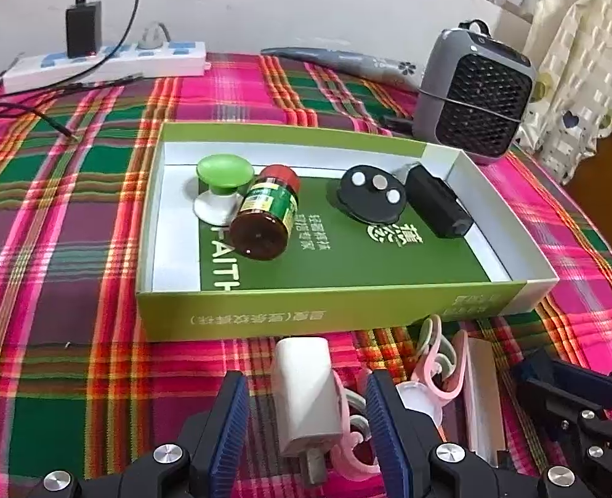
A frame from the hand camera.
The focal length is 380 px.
Measured from the camera, point [514, 111] sits behind point [159, 159] by 103 millimetres.
Point [143, 115] sits 299 millimetres from the camera.
The real-world distance between point [76, 428] and point [518, 156] is approximately 535 millimetres.
The camera is separated from point [48, 15] by 416 millimetres.
